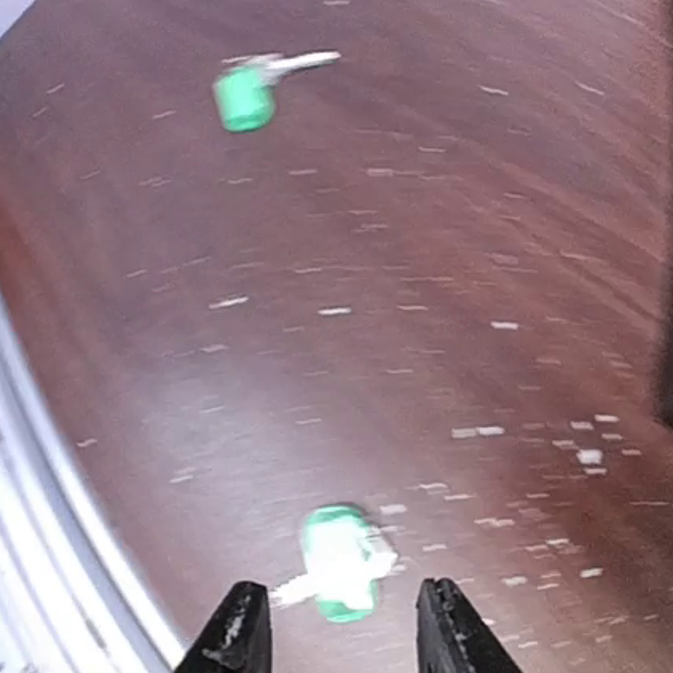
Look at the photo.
Question: Which vertical direction in image space increases the gripper's clearance from the green-tagged key seen at column 243, row 91? Return JSON.
Answer: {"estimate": "down"}

Question: In terms of horizontal position, is the green-tagged key seen at column 243, row 91 to the right of the gripper? Return JSON.
Answer: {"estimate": false}

